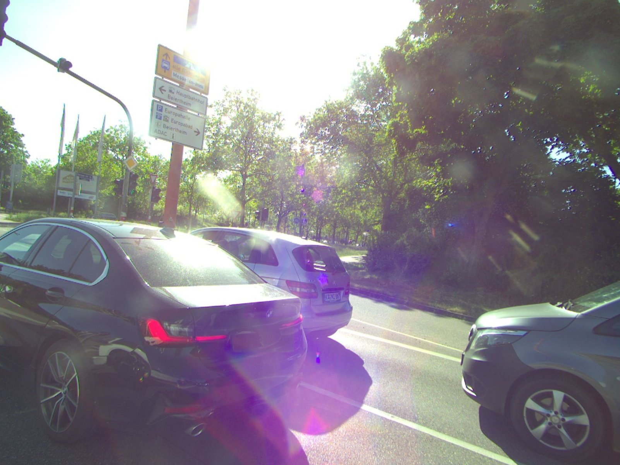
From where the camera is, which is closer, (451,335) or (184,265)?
(184,265)

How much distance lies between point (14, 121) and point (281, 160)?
47.3m

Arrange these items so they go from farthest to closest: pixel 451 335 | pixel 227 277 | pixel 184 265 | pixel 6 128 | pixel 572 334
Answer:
1. pixel 6 128
2. pixel 451 335
3. pixel 572 334
4. pixel 227 277
5. pixel 184 265

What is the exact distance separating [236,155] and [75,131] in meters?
15.2

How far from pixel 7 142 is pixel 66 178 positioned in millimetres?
29822

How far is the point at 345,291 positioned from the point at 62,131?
3617 centimetres

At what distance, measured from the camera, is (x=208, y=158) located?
33.4 metres

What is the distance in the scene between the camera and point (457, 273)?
46.3ft

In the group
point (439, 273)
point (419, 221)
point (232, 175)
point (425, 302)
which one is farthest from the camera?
point (232, 175)

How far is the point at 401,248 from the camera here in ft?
55.3

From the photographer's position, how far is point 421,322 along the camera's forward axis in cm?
925

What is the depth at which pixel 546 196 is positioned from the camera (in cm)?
1500

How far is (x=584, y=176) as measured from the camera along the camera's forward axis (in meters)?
11.3

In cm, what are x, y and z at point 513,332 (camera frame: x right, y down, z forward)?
(193, 91, 363)

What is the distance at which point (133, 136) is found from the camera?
4149cm

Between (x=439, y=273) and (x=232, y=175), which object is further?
(x=232, y=175)

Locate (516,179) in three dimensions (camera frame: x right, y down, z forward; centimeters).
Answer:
(605, -148, 1130)

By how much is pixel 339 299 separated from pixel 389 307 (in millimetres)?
5930

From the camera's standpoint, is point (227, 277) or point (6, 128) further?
point (6, 128)

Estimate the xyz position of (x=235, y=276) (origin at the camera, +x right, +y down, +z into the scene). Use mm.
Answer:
(-629, 362, 3204)

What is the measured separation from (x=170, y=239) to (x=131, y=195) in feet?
38.3

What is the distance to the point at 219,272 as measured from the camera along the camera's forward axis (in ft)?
10.2

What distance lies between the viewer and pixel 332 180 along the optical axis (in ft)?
99.0
